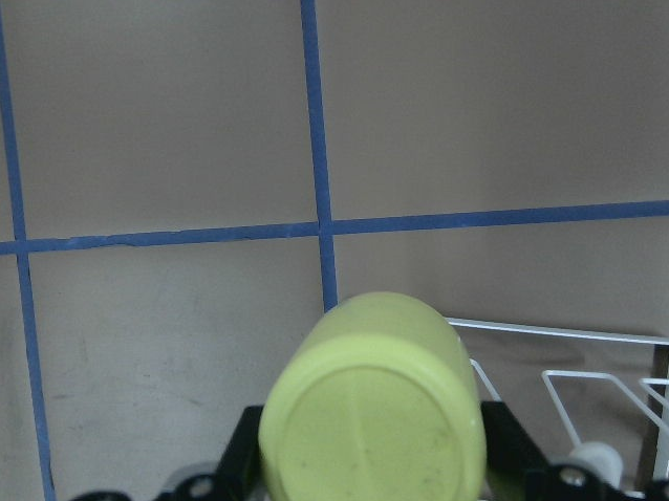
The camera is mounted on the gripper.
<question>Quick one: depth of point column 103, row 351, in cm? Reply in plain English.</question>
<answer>Maybe 37.5 centimeters.</answer>
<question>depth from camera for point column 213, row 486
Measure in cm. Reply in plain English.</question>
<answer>Approximately 10.7 centimeters.</answer>
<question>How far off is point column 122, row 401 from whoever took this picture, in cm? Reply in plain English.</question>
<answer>It's roughly 37.7 centimeters from the lens.</answer>
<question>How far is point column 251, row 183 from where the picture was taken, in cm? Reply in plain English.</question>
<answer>Depth: 34.9 centimeters.</answer>
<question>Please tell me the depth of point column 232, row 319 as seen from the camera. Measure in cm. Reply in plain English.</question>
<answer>Looks like 35.9 centimeters.</answer>
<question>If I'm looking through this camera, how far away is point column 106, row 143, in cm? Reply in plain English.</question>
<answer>36.1 centimeters from the camera.</answer>
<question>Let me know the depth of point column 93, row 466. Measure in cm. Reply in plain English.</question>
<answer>Roughly 38.5 centimeters from the viewpoint.</answer>
